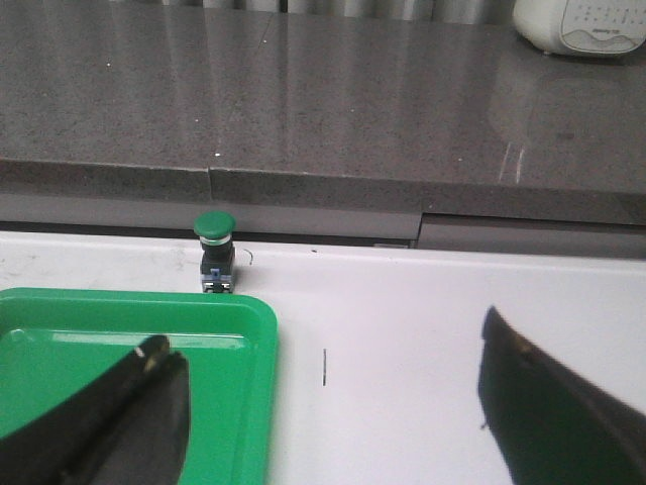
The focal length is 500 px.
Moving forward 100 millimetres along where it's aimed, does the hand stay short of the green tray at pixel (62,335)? yes
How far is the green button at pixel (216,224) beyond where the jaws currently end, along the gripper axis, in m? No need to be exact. 0.33
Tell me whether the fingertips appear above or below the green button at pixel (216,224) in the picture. below
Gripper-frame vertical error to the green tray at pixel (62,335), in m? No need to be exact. down by 0.17
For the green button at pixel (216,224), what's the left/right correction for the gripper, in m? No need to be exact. left by 0.10
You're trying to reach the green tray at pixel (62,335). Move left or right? left
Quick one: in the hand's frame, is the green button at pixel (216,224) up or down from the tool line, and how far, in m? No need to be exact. down by 0.08
